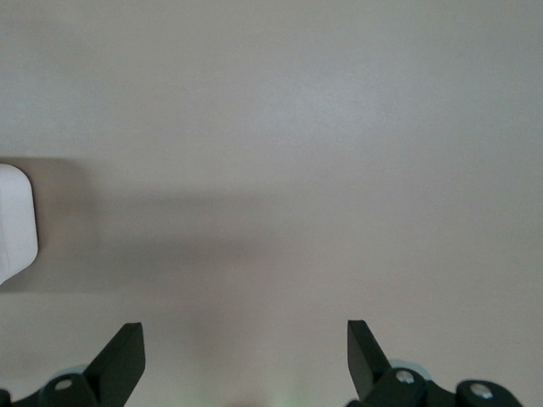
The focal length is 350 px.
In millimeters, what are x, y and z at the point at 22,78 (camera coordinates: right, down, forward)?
(-430, -217, 588)

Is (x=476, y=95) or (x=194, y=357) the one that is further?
(x=194, y=357)

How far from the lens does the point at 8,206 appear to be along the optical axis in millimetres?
543

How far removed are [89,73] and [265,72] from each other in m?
0.303

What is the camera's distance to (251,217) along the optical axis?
628 millimetres

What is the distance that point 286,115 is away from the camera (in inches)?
23.46

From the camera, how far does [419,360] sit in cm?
67.4

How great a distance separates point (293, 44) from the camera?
575 millimetres

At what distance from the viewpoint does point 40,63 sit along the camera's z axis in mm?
584

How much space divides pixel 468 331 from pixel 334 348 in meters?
0.259

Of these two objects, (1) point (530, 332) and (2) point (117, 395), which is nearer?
(2) point (117, 395)

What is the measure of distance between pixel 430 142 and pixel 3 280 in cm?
74.4

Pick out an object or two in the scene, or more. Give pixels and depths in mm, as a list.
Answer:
- box (5, 233): 536 mm

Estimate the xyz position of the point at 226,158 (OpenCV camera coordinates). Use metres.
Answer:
(-0.079, -0.079, 0.610)

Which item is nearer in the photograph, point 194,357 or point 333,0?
point 333,0

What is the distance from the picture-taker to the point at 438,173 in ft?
2.003

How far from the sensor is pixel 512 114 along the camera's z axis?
23.25 inches

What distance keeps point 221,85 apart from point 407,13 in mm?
329
